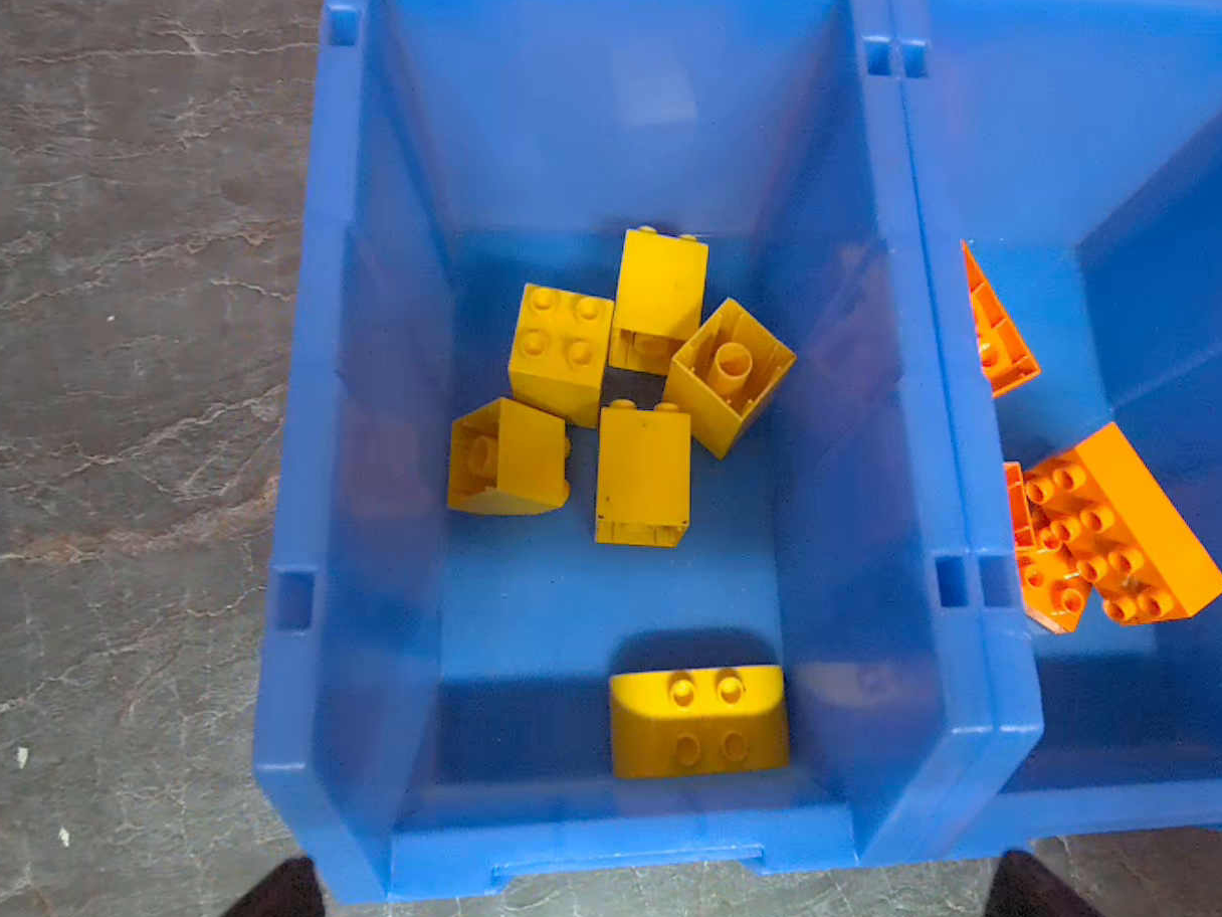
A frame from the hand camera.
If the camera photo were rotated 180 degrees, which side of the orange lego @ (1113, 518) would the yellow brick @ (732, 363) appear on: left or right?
Right
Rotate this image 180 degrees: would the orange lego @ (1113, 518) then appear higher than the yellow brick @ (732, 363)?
Yes
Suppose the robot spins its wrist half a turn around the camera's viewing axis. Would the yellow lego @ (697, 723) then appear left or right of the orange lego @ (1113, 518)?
Right
